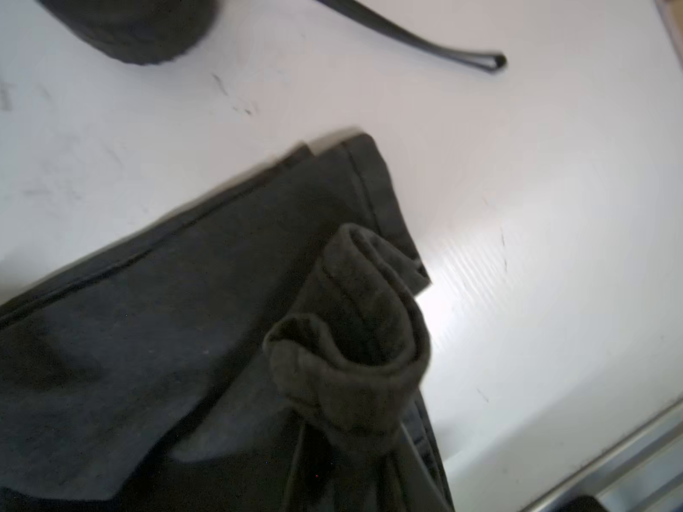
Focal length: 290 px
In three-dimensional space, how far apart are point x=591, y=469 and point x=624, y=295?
10.3 cm.

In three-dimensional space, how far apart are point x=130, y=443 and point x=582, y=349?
24.8 cm.

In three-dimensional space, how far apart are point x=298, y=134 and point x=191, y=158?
5.3 cm.

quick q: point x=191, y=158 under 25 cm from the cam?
Yep.

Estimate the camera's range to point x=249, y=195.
13.1 cm.

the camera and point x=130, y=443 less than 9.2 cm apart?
Nope.

